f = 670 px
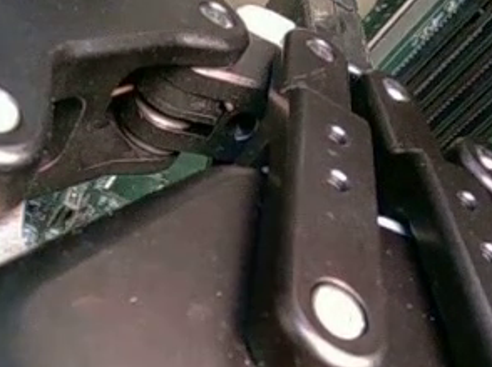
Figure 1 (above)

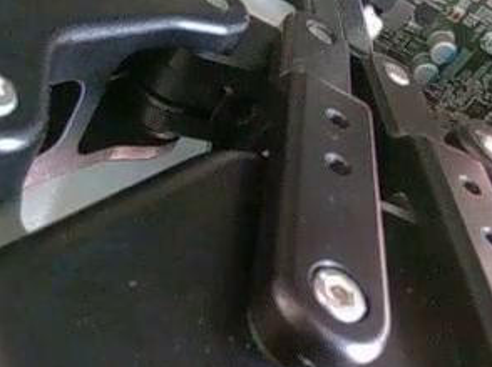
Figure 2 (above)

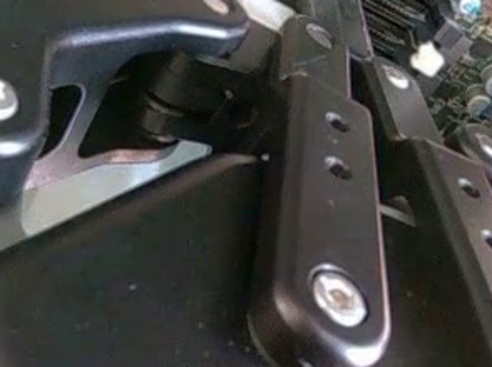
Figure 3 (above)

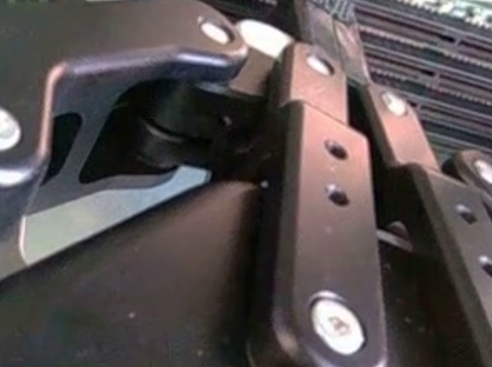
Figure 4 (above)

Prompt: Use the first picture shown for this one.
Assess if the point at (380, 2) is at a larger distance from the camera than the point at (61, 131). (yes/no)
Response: yes

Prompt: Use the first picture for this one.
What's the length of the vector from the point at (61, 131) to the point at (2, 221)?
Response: They're about 2.4 centimetres apart.

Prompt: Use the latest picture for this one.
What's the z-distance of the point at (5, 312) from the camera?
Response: It's about 5.5 centimetres away.

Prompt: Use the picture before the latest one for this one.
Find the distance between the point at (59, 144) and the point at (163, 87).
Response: Somewhere around 1.9 centimetres.

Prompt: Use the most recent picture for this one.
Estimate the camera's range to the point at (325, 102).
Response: I'd estimate 10.3 centimetres.

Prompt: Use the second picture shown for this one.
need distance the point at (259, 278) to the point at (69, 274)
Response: The distance is about 1.8 centimetres.

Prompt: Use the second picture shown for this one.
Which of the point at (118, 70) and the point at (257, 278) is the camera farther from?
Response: The point at (118, 70), I'd say.

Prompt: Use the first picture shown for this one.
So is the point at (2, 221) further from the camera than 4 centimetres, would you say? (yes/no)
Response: yes

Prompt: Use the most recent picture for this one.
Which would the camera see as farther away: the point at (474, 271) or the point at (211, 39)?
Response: The point at (211, 39) sits farther back.

